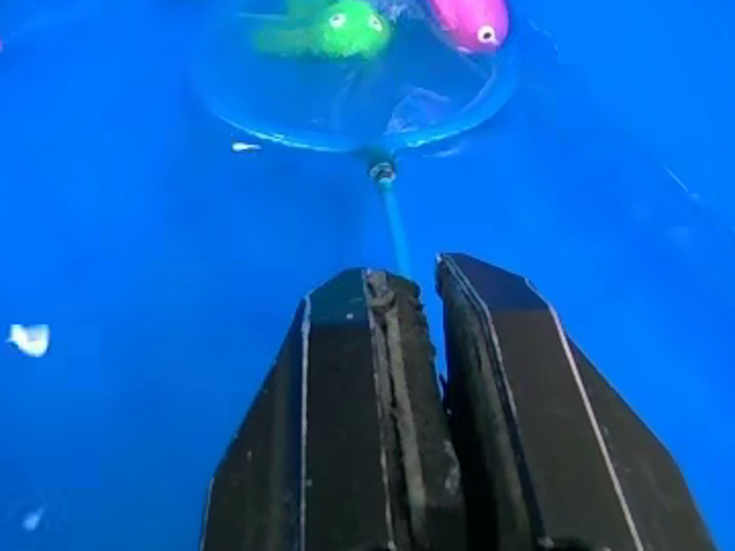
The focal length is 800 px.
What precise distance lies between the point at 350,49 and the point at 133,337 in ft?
0.250

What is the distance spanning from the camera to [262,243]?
157mm

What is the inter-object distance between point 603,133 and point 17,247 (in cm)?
12.1

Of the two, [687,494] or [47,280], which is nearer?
[687,494]

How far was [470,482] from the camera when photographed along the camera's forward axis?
68 millimetres

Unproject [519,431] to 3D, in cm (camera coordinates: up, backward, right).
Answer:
(-1.2, -6.4, 1.2)

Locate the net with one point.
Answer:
(348, 62)

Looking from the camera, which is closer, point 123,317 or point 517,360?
point 517,360

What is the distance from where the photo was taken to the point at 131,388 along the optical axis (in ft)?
0.468

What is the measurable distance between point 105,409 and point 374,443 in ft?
0.299

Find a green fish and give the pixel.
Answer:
[335, 23]

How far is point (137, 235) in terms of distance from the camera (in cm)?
15.9

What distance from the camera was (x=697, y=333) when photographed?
0.474 feet

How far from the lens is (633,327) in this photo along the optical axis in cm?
14.6

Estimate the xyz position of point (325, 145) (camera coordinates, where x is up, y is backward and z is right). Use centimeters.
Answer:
(2.7, -16.6, -0.9)

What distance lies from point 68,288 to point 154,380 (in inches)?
1.07

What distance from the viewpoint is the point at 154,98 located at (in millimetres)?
173

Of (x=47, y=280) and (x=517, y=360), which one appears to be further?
(x=47, y=280)

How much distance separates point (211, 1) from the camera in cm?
18.4
